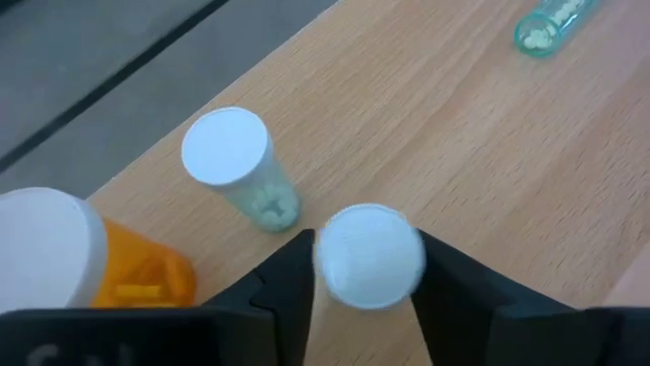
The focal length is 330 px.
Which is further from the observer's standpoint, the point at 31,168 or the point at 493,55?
the point at 31,168

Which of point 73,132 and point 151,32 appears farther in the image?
point 151,32

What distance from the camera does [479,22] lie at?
0.182 meters

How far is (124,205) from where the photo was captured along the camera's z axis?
0.155 meters

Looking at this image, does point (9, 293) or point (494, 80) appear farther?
point (494, 80)

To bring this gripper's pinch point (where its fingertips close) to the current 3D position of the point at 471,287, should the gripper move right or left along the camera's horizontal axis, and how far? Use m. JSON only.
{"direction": "right", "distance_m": 0.019}

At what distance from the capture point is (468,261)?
0.257ft

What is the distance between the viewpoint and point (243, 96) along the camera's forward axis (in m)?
0.177

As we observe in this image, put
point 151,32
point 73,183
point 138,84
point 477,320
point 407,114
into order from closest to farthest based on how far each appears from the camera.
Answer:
1. point 477,320
2. point 407,114
3. point 73,183
4. point 138,84
5. point 151,32

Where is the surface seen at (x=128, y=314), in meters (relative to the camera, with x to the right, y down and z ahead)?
(-0.022, 0.014, 0.036)

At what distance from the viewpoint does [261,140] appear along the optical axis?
9.4 centimetres

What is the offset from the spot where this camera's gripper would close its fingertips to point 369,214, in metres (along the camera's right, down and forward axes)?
(0.000, -0.012, -0.029)

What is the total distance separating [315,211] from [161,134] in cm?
140.1

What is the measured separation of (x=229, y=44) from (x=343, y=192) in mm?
1572

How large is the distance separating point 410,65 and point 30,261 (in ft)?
0.563

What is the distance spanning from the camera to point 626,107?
0.507 ft

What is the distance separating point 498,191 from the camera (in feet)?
0.473

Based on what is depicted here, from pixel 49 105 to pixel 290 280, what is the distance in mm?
1928

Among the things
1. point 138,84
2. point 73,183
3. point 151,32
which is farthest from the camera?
point 151,32

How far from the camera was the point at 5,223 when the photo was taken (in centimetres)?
8.3

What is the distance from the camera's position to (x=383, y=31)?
18.5 centimetres

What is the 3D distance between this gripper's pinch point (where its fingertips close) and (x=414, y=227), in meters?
0.041

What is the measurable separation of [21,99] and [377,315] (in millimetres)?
2044

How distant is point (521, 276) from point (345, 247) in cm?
9.1

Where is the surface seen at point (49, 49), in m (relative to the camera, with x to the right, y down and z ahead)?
(-1.384, -0.678, 1.614)

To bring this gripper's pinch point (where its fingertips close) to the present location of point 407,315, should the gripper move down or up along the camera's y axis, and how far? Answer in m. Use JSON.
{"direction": "down", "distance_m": 0.031}

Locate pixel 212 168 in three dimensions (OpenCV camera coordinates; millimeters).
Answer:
(-32, -5, 92)
